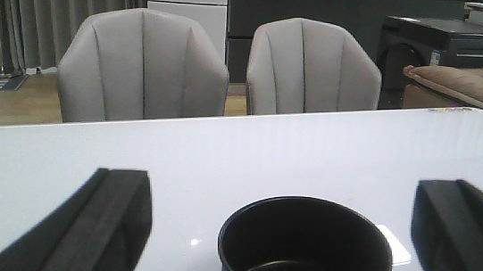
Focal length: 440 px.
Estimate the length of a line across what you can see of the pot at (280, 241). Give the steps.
Actual span ≈ 15.3 cm
Edge pixels: (222, 265), (391, 265)
Span in pixels = 391 - 222 = 169 px
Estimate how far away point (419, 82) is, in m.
1.992
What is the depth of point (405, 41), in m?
2.391
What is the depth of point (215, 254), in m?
0.532
